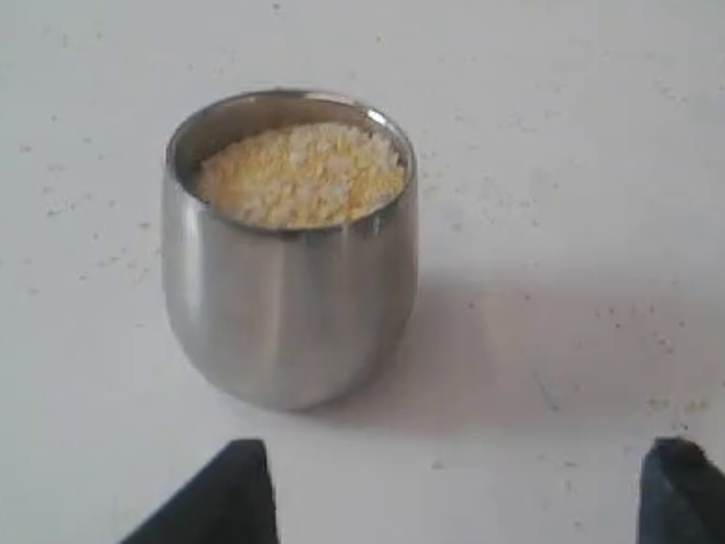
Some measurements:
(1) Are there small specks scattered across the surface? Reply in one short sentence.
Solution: Yes, small specks are scattered across the surface.
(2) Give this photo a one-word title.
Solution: Grains
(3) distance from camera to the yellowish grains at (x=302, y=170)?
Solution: 262 millimetres
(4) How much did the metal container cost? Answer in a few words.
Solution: Can't tell from the photo.
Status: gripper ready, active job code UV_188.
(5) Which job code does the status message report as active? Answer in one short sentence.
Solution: The active job code is UV_188.
